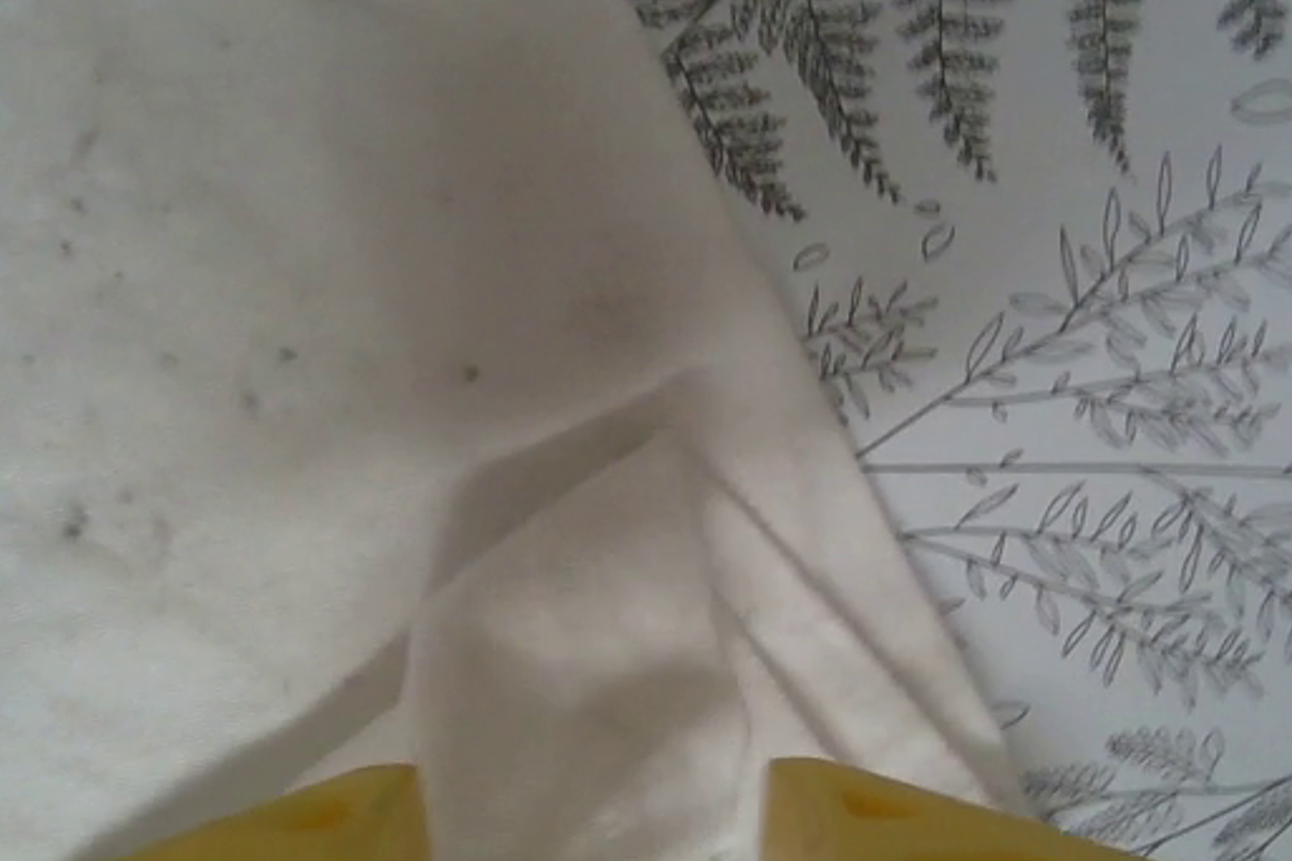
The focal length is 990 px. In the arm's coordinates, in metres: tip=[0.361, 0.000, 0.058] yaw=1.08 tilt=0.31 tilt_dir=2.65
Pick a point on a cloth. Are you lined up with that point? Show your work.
Cloth: at (265, 280)
Going straight down, the gripper lands at: (590, 636)
Gap right in the picture ≈ -0.041 m
Gap up in the picture ≈ 0.052 m
Picture right, in the arm's axes = (cos(yaw), sin(yaw)) = (cos(1.08), sin(1.08)) = (0.471, 0.882)
Picture up, in the arm's axes = (-sin(yaw), cos(yaw)) = (-0.882, 0.471)
Move = gap right · picture right + gap up · picture up = -0.041 · (0.471, 0.882) + 0.052 · (-0.882, 0.471) = (-0.065, -0.012) m
New position = tip + move = (0.361, 0.000) + (-0.065, -0.012) = (0.296, -0.012) m
Length of the move = √((-0.065)² + (-0.012)²) = 0.066 m
Lined up (within 0.02 m)? 0.066 ≥ 0.02, so no
